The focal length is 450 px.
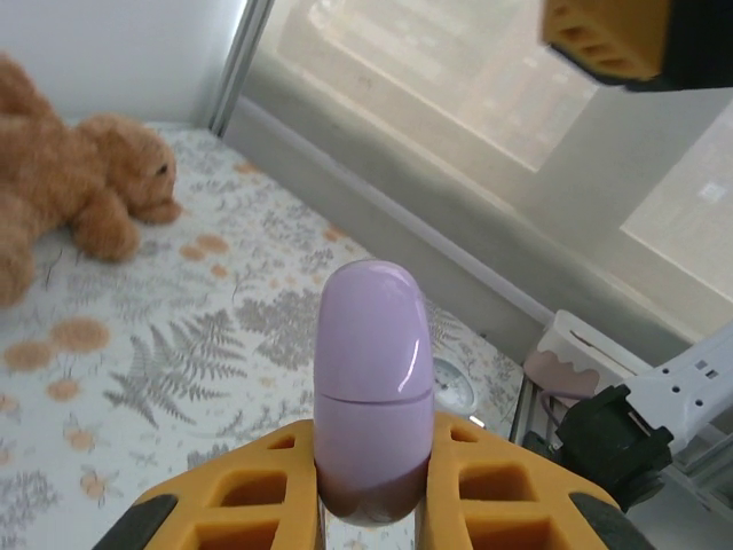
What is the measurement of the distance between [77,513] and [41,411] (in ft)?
0.253

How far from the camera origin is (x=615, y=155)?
0.685 m

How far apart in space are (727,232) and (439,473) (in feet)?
2.624

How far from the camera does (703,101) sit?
0.624 m

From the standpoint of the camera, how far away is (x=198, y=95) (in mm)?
851

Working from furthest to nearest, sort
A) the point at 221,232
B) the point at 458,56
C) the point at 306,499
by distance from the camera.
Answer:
the point at 458,56
the point at 221,232
the point at 306,499

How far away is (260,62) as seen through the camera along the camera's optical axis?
0.881 meters

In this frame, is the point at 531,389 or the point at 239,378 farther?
the point at 531,389

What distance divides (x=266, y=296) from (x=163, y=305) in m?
0.123

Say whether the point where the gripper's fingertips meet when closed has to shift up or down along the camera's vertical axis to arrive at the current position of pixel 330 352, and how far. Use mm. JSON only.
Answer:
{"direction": "up", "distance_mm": 23}

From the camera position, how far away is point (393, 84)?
788 millimetres

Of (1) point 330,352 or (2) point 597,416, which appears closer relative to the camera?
(1) point 330,352

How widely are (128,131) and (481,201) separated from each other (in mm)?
550

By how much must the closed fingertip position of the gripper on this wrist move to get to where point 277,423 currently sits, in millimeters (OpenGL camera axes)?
(-75, -94, -299)

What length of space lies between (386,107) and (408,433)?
803 mm

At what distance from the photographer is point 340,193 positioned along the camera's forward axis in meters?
0.881

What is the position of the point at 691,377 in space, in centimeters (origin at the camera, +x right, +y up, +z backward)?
(28.4, -8.8, -38.5)

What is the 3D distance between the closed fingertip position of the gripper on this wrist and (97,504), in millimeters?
269

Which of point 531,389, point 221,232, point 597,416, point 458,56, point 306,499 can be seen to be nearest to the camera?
point 306,499

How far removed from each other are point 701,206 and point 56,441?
0.824 m

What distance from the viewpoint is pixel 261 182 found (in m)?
0.777

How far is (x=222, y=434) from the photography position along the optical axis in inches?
14.05

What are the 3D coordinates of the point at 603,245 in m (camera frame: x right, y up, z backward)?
(0.392, 0.048, -0.727)

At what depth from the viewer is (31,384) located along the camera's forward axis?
315 millimetres

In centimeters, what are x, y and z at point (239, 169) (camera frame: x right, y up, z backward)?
(-21.0, 18.3, -77.7)

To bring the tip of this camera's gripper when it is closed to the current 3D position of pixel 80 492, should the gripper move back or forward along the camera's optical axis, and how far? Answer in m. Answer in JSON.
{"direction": "forward", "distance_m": 0.184}

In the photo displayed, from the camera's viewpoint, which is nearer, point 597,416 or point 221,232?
point 597,416
